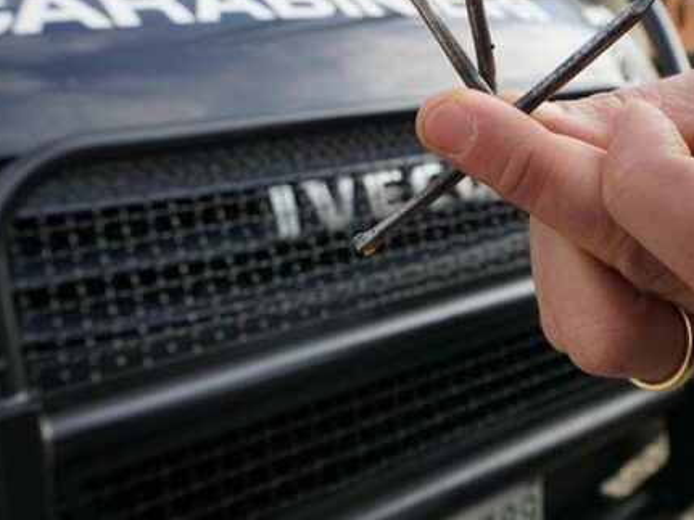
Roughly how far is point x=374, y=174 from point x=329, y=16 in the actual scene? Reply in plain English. The distance of point x=374, y=174 from point x=329, y=16 is about 0.28 m.
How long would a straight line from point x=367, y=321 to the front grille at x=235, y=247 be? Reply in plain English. Taking depth into account, point x=367, y=321 and the front grille at x=235, y=247 are 0.24 m apart.
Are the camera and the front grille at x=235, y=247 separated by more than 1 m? yes
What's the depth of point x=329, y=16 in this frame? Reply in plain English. The distance from the camera to point x=329, y=16 is 2.25 m.
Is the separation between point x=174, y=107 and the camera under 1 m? no
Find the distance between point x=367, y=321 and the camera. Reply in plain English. The depth at point x=367, y=321 is 2.10 m.
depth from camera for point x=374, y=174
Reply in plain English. The image puts point x=374, y=174 at a depth of 2.12 m.
